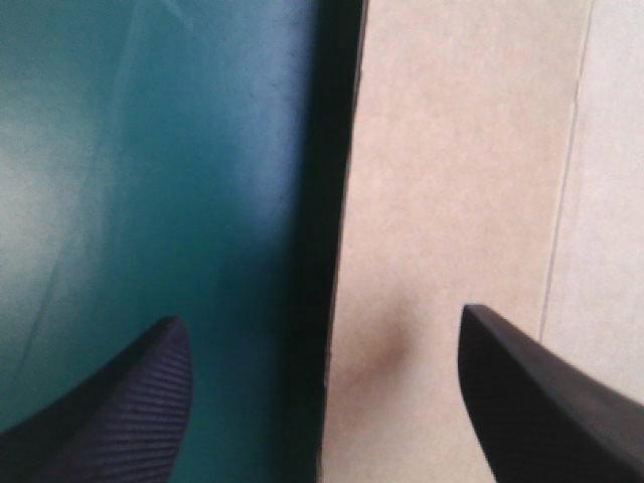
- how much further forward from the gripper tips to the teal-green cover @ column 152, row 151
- About 45 millimetres
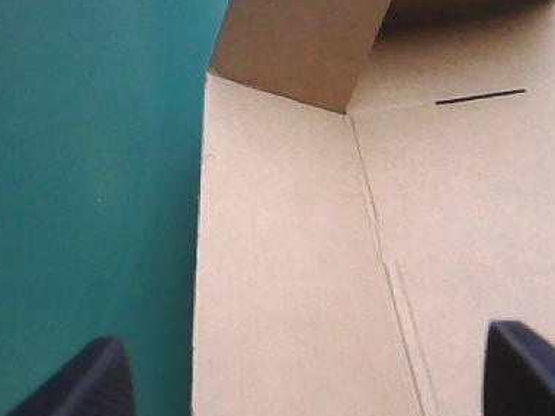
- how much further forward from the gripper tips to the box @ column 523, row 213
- About 254 millimetres
